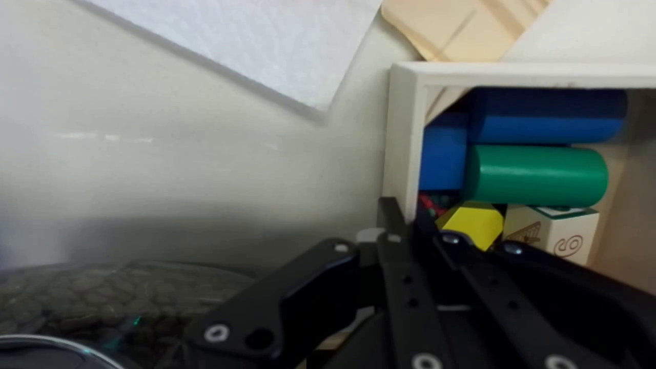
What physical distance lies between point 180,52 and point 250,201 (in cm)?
8.6

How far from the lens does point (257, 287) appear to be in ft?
0.331

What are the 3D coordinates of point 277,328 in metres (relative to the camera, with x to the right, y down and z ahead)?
(-0.012, 0.034, 0.089)

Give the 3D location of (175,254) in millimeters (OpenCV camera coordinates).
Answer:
(-95, 43, 232)

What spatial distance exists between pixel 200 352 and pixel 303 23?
0.487ft

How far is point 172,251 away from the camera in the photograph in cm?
23.1

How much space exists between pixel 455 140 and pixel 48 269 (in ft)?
0.641

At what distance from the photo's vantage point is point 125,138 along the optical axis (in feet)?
0.648

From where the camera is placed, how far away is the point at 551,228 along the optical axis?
0.168m

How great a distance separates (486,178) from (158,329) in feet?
0.494

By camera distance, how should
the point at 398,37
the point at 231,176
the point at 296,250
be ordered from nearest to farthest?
the point at 398,37 < the point at 231,176 < the point at 296,250

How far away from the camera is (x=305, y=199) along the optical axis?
0.718 ft

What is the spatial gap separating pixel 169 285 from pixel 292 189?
81 millimetres

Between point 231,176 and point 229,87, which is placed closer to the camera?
point 229,87

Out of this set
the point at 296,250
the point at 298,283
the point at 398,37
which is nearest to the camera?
the point at 298,283

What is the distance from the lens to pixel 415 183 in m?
0.150

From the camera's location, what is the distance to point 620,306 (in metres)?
0.094

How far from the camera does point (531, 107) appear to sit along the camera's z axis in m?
0.161

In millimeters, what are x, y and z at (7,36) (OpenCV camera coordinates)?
(-149, -69, 174)

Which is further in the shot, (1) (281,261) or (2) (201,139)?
(1) (281,261)

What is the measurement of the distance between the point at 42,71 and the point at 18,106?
0.024 metres

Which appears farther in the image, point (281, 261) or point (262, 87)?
point (281, 261)

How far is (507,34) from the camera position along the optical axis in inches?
7.18
